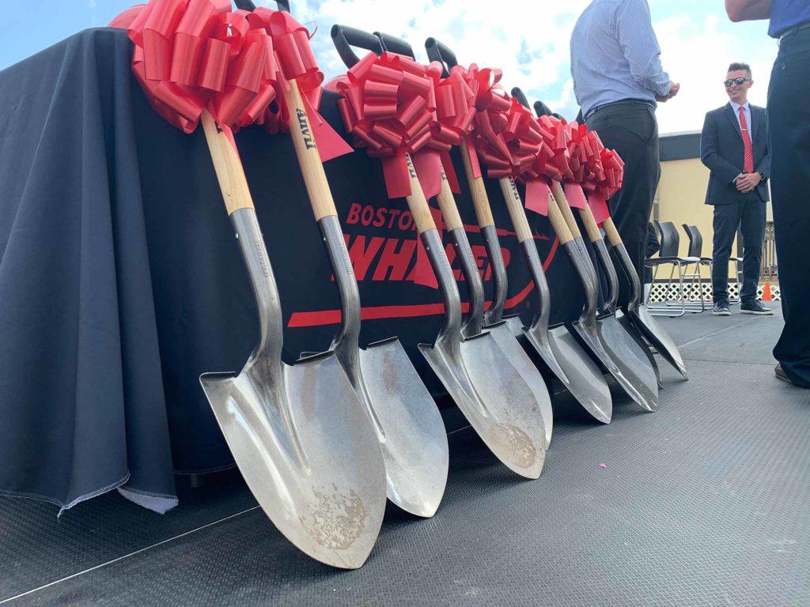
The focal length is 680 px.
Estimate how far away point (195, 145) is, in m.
1.262
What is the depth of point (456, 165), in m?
1.827
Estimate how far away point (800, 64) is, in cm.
188.3
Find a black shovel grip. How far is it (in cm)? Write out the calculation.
Location: (353, 39)
Endpoints: (332, 38), (381, 48)
Apparent span = sqrt((381 - 332)^2 + (48 - 38)^2) = 50 px
Real span: about 11.9 cm
Distance from the camera = focal length * real span / apparent span = 680 * 11.9 / 50 = 161.8 cm
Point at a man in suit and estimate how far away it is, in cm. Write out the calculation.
Location: (737, 187)
Endpoints: (735, 63), (744, 313)
Apparent span = sqrt((744 - 735)^2 + (313 - 63)^2) = 250 px
Real span: about 155.5 cm
Distance from the camera = focal length * real span / apparent span = 680 * 155.5 / 250 = 423.0 cm
